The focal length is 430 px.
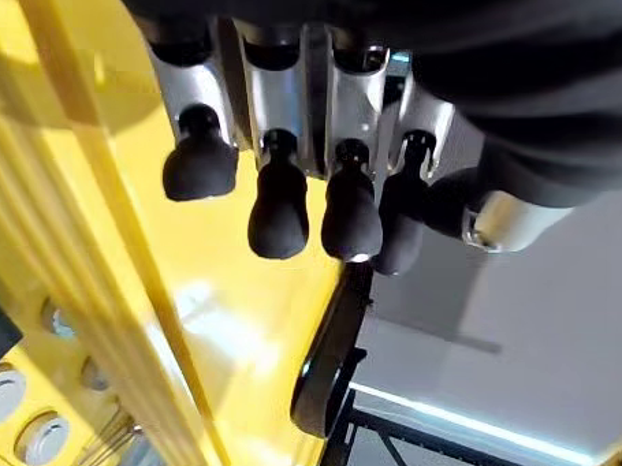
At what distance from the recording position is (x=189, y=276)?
22.4 centimetres

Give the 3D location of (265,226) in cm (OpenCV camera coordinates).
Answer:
(-1.1, -0.2, 10.9)

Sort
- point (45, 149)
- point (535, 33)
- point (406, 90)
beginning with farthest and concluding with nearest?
1. point (45, 149)
2. point (406, 90)
3. point (535, 33)

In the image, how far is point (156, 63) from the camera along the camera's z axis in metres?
0.113

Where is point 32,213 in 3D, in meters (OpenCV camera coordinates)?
(-0.097, -0.006, 0.159)

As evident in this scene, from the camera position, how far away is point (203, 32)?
105 mm

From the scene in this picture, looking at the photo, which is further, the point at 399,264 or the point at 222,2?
the point at 399,264

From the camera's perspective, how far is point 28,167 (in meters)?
0.143

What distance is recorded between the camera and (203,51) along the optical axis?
0.364 ft

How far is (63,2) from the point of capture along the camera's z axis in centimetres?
13.4

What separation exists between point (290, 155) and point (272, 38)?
0.029 metres

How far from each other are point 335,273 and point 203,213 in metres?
0.404

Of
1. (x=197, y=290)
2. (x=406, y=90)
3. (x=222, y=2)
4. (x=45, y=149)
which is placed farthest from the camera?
(x=197, y=290)

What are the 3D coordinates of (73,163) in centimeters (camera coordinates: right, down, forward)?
(-7.6, -2.2, 14.6)

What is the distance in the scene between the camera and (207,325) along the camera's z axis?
25.2 cm

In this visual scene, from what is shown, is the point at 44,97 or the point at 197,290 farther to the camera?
the point at 197,290

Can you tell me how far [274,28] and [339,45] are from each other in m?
0.014

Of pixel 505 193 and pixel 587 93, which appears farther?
pixel 505 193

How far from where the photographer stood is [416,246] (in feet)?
0.425

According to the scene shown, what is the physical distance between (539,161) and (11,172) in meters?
0.153

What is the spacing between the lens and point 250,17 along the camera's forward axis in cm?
8.3

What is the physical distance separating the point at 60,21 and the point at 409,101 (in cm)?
10.5

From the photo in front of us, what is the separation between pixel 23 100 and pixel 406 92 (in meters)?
0.108
